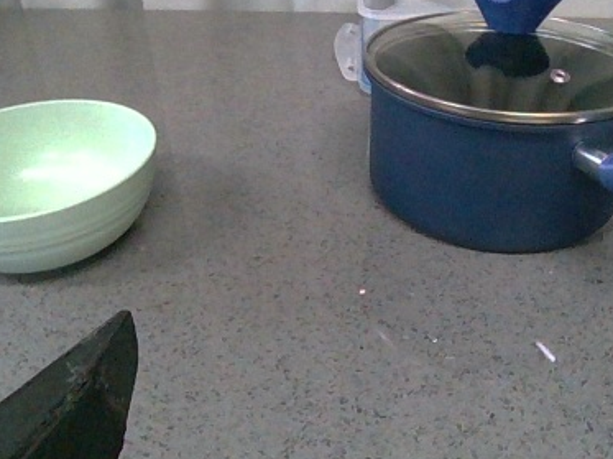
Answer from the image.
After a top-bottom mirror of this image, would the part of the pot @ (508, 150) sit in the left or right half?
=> Right.
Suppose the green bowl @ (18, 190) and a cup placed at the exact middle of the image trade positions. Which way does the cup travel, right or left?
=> Left.
